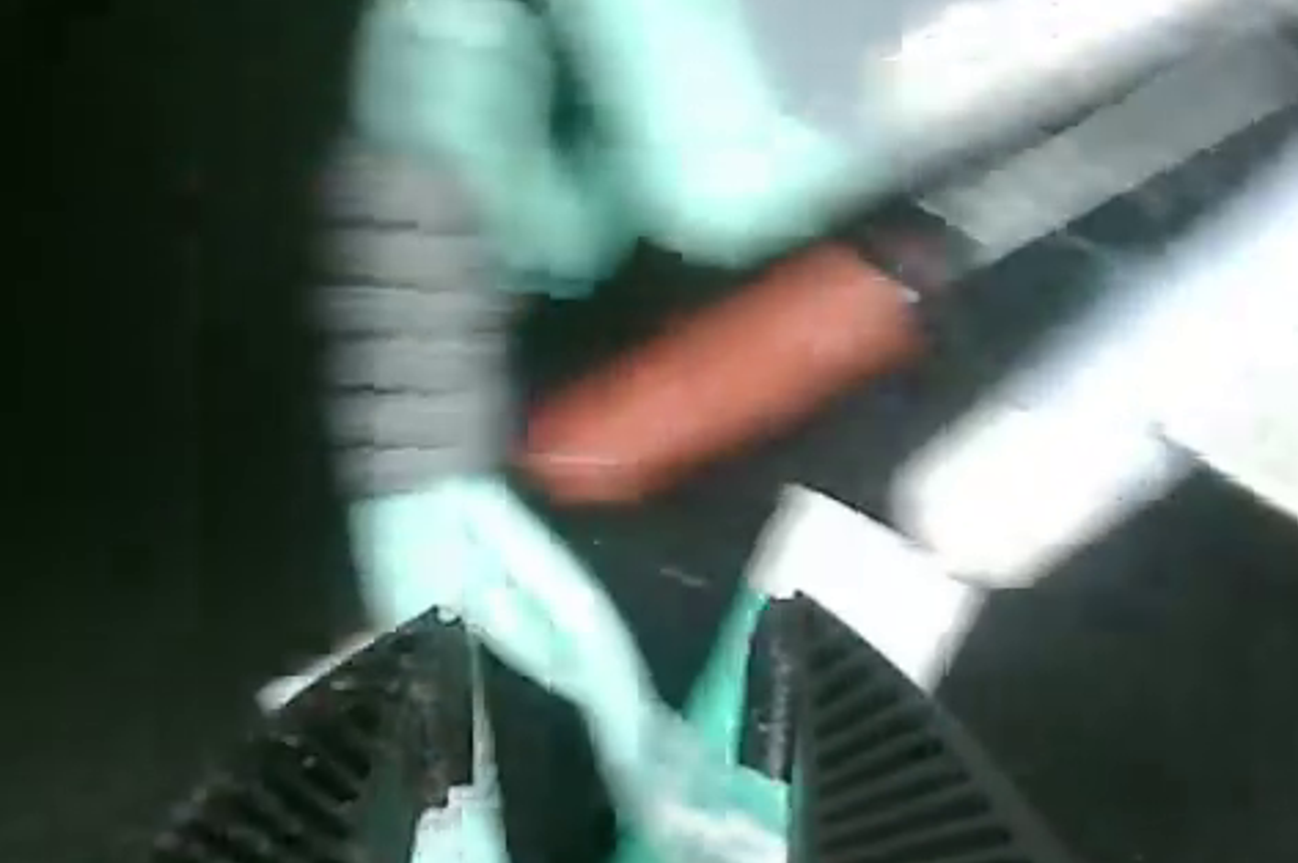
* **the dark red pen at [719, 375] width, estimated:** 1.7 centimetres
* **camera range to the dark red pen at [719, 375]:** 14.3 centimetres
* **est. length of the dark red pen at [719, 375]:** 4.9 centimetres
